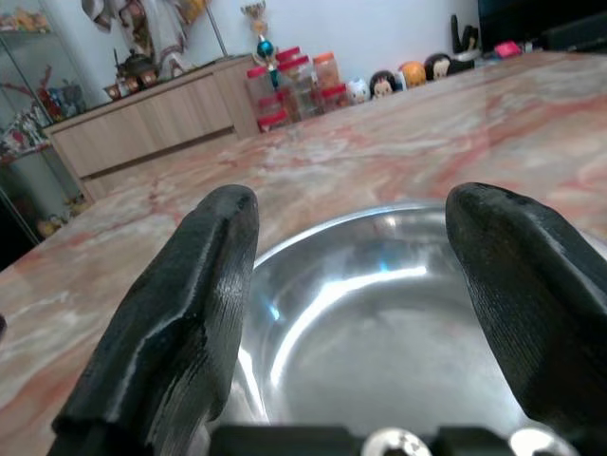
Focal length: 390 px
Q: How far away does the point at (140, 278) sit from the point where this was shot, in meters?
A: Roughly 0.063m.
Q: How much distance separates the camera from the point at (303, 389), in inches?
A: 7.1in, roughly.
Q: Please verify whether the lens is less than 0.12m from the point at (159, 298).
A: Yep.
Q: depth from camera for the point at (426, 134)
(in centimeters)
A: Close to 48.4cm.
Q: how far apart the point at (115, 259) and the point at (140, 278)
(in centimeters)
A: Best guess: 41.8cm.
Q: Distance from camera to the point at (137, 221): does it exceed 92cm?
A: Nope.
